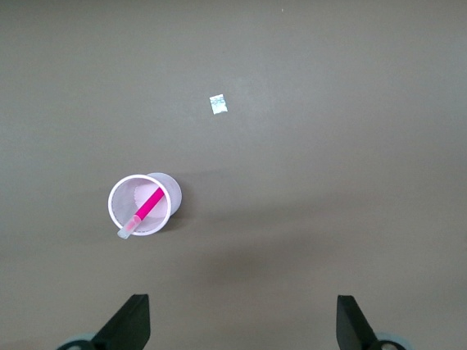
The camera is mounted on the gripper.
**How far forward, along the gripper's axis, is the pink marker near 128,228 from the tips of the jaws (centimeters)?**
28.6

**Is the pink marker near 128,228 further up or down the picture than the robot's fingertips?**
up

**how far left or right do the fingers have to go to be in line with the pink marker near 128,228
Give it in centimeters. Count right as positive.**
-18.5

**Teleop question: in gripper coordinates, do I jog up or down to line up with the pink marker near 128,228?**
down

